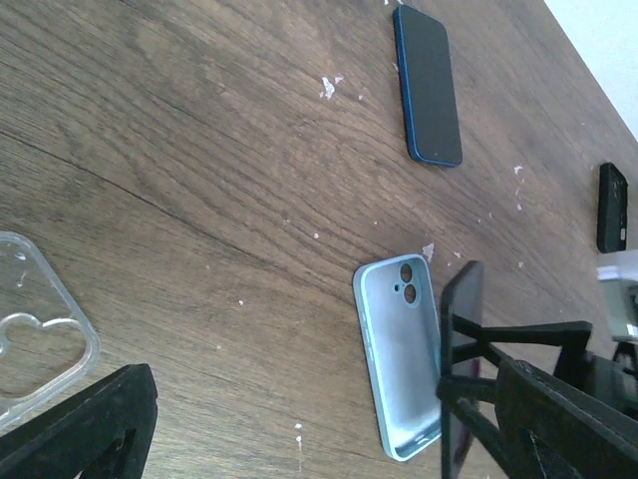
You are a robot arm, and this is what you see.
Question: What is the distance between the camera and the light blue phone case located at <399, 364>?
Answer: 31.4 cm

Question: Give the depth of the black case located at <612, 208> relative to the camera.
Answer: 59.5 cm

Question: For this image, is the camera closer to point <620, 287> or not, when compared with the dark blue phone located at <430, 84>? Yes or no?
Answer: yes

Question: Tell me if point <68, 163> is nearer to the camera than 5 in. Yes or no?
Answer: no

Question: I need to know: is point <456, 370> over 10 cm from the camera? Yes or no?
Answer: yes

